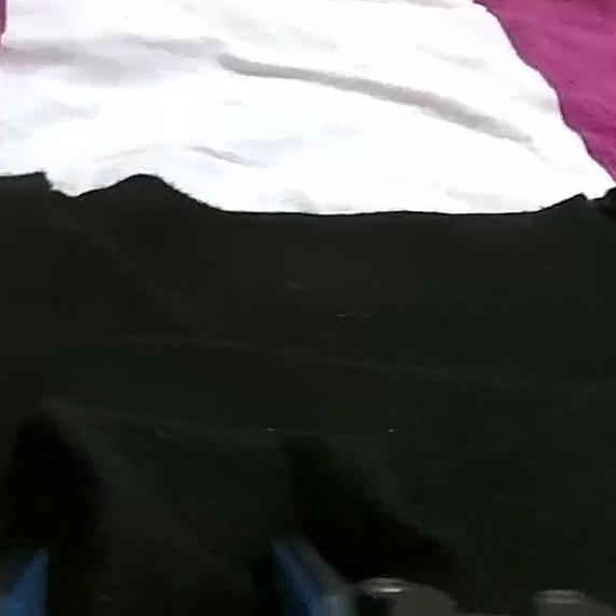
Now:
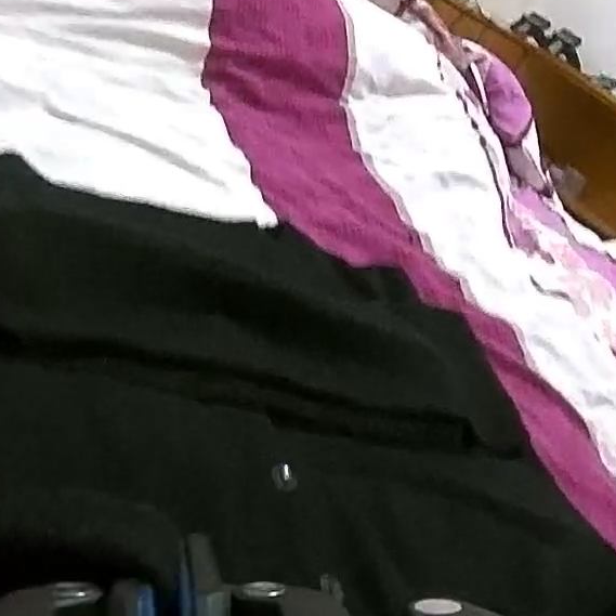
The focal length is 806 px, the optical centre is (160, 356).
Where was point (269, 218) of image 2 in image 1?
[601, 184]
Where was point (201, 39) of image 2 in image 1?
out of view
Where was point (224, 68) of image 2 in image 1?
out of view
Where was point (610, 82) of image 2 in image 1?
out of view
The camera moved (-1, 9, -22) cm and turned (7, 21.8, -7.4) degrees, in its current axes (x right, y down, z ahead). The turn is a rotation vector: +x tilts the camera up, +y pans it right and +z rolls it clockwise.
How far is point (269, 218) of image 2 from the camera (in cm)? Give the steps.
Match in image 1: (601, 184)
Lens distortion: too large to triangulate
Depth ≈ 61.1 cm
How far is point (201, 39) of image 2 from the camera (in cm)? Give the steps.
Match in image 1: out of view, so can't triangulate
Depth ≈ 77.4 cm
